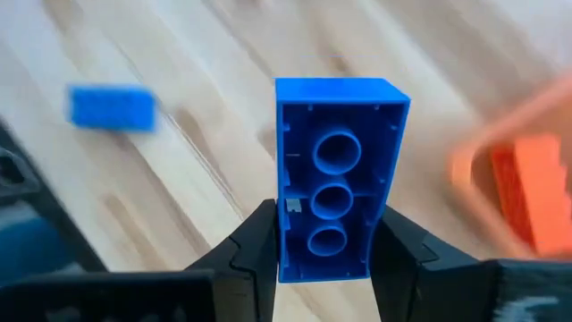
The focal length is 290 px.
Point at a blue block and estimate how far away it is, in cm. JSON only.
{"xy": [340, 114], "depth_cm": 7.7}
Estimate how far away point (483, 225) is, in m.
0.199
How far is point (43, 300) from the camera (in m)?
0.036
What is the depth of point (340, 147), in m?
0.082
